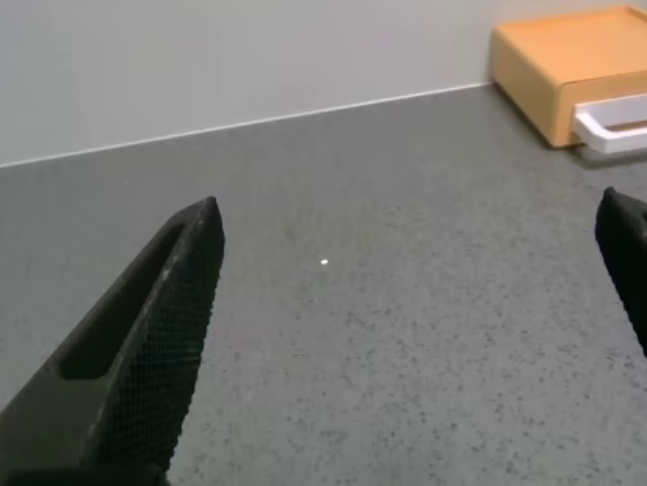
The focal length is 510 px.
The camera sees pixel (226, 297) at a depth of 44.2 cm.
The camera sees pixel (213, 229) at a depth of 11.4 cm.
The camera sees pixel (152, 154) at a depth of 69.3 cm.
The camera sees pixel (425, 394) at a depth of 33.2 cm.
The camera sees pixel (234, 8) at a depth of 63.2 cm.
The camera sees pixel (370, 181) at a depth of 54.7 cm.
